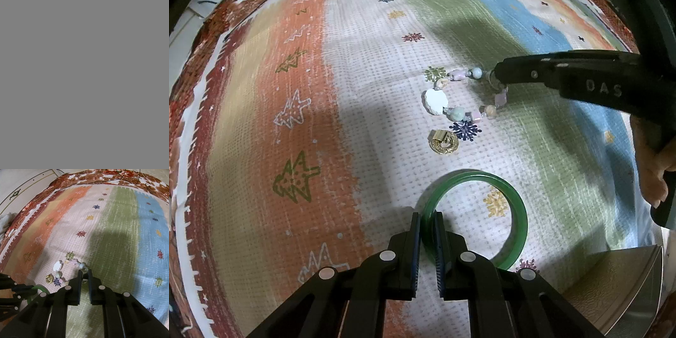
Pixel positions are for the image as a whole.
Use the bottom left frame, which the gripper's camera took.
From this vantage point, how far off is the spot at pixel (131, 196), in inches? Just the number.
8.7
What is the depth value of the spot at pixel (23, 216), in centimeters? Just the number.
36.5
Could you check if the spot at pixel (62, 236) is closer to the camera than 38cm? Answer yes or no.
yes
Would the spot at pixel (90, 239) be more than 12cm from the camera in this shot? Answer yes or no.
yes
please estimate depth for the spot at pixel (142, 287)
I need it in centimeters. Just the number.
10.3
